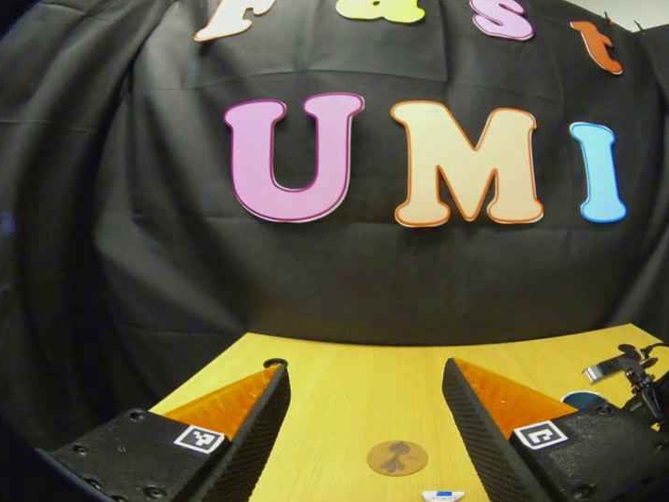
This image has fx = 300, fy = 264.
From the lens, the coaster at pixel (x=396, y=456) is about 29.9 cm away.
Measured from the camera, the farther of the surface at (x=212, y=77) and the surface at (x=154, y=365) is the surface at (x=154, y=365).
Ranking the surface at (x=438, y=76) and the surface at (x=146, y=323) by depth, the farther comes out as the surface at (x=146, y=323).
